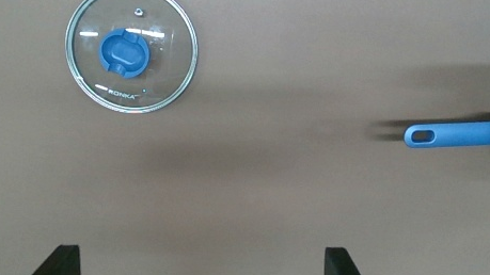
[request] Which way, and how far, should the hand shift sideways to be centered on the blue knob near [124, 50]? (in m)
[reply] Approximately 0.119m to the left.
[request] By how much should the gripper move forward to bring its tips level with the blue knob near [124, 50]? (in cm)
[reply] Around 34.7cm forward.
